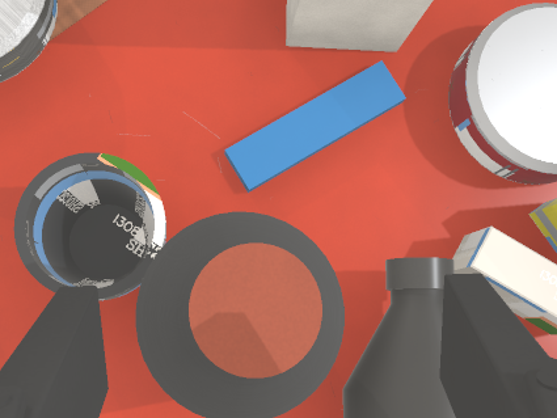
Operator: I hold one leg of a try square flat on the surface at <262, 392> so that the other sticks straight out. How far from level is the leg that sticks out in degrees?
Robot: 25°
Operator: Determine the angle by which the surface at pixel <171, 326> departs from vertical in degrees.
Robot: 25°
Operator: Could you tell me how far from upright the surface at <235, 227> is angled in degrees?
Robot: 25°
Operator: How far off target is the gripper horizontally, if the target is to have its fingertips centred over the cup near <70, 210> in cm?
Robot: 7 cm
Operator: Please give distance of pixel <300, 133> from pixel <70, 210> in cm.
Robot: 11 cm
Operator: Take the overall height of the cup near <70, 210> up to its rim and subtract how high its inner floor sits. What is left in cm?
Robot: 6 cm
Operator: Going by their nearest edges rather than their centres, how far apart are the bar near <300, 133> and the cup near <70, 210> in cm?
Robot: 4 cm
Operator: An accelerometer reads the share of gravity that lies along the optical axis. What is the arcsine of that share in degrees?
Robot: 79°
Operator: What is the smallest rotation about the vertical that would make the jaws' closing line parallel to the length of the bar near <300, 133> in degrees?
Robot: 30°
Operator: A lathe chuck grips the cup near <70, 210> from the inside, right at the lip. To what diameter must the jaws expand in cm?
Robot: 5 cm
